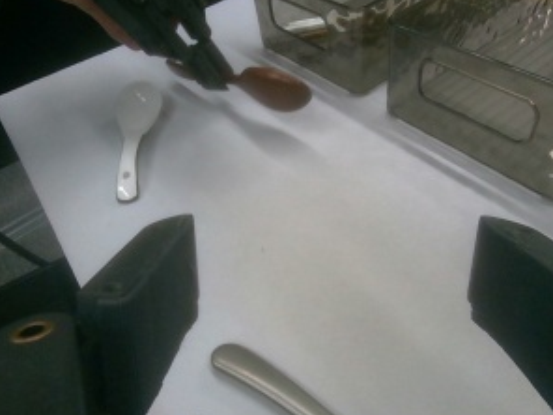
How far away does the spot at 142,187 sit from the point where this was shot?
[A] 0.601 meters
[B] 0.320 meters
B

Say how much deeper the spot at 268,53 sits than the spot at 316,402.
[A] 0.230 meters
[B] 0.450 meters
A

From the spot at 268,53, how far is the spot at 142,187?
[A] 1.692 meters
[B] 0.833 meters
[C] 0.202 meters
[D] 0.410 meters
C

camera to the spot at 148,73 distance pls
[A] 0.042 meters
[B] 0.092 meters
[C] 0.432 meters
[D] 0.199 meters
C

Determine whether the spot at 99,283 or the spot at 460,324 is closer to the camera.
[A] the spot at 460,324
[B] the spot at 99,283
B

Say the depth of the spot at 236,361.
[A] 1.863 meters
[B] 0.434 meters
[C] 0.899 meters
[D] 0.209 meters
D

